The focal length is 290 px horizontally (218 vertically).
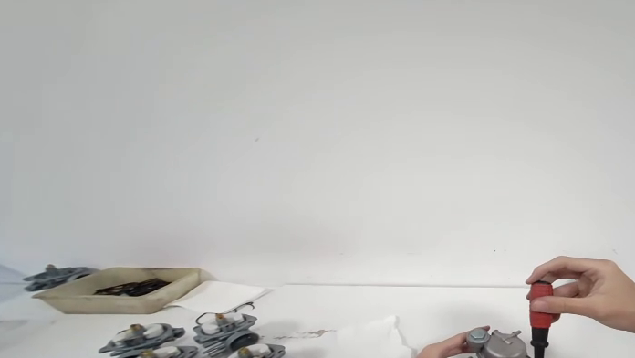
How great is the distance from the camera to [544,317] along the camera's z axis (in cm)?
19.0

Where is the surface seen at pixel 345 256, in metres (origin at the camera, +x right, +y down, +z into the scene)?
(0.047, 0.259, 0.805)

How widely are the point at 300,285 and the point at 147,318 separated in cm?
23.6

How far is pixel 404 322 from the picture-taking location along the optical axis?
43.9 centimetres

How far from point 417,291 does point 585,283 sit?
36.0 centimetres

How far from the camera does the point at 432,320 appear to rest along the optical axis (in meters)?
0.421

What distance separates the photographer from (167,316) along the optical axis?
646mm

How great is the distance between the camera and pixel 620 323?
14.0 centimetres

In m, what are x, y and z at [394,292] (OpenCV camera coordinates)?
(0.118, 0.282, 0.542)

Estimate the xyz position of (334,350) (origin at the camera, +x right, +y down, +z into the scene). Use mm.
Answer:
(1, 326, 417)

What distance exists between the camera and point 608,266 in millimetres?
174

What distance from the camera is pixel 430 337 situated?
15.04 inches

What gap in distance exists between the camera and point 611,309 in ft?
0.483

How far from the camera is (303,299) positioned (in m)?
0.604

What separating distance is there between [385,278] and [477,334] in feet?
1.109
